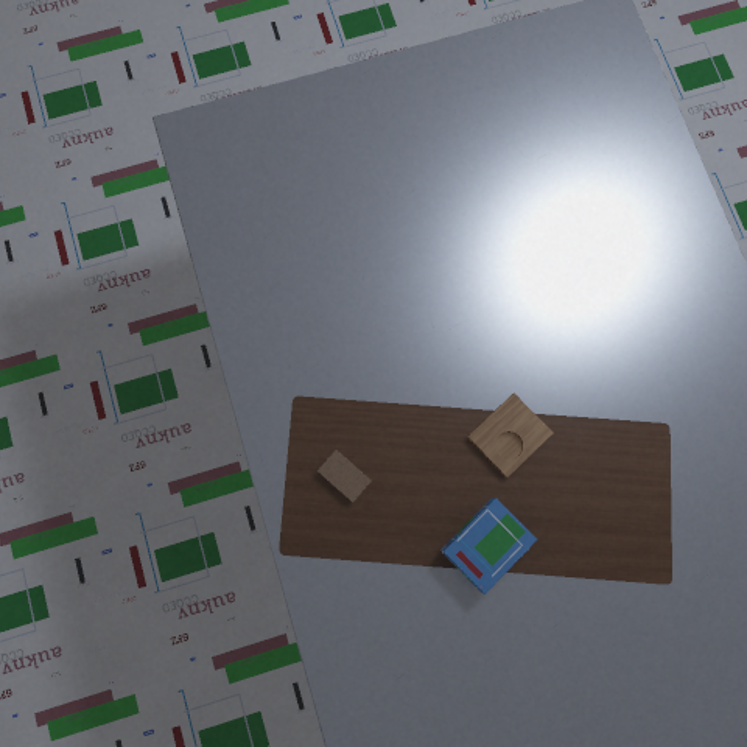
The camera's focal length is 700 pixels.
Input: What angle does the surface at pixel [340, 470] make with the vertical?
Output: 90°.
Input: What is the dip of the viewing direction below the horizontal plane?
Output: 79°.
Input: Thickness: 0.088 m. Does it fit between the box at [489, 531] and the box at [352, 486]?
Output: Yes.
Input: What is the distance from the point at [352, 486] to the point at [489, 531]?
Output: 0.193 m.
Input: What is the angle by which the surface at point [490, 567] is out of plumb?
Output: 90°.
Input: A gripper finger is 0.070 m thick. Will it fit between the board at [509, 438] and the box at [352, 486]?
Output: Yes.
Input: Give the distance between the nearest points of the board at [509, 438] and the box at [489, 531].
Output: 0.035 m.
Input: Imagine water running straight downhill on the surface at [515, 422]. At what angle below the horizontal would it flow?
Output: 1°.
